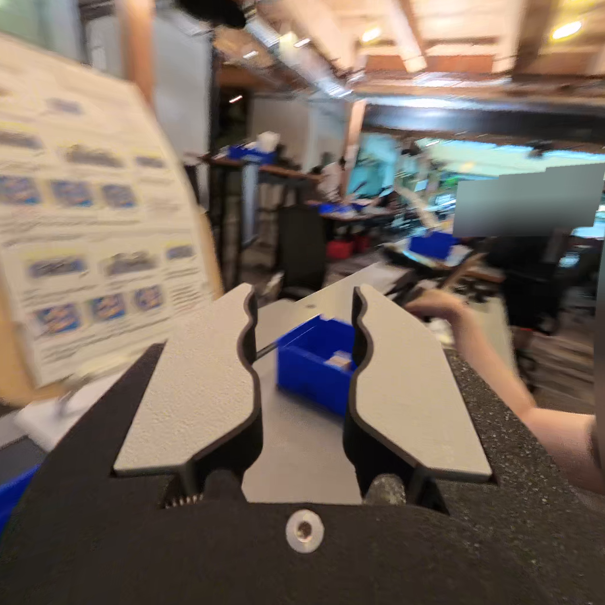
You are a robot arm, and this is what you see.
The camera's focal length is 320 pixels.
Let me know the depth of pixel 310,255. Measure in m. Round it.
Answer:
1.83
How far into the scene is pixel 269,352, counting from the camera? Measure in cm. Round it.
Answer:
78
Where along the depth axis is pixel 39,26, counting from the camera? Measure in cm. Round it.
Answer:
313
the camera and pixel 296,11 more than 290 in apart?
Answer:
No.
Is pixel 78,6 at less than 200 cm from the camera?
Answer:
No.
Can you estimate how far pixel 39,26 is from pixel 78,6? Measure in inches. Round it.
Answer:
25
